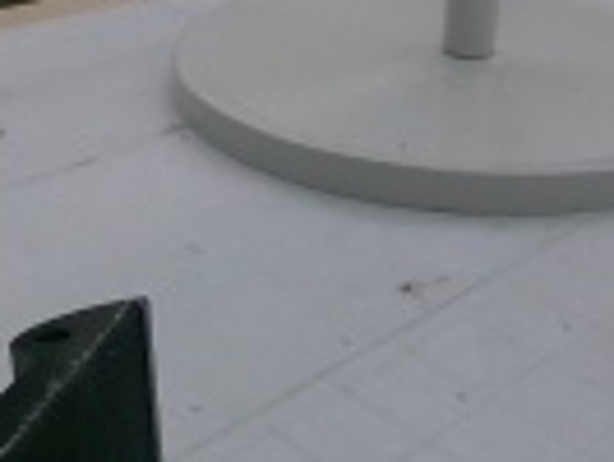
Tell me how far into the scene pixel (611, 57) sits, measured from the camera. Measure in cm. Use a full sentence. -> The distance from the camera to pixel (611, 57) is 36.3 centimetres.
Between pixel (246, 53) and pixel (154, 30), which is at greater depth? Use a full sentence. -> In terms of distance to the camera, between pixel (246, 53) and pixel (154, 30) the larger belongs to pixel (154, 30).
Is the distance from the camera to pixel (547, 436) smaller than the distance from the camera to pixel (2, 228)? -> Yes.
From where this photo was taken, how far away is pixel (283, 108) (cm)? Use a full sentence. -> The distance between the camera and pixel (283, 108) comes out to 31.7 centimetres.
At what distance from the camera does pixel (297, 57) appear (cm)? Use a full sentence. -> Pixel (297, 57) lies at roughly 35.9 centimetres from the camera.
I'd like to know the distance between pixel (283, 108) and pixel (547, 436). Measure in cm. Use a full sentence. -> distance from pixel (283, 108) to pixel (547, 436) is roughly 15.4 centimetres
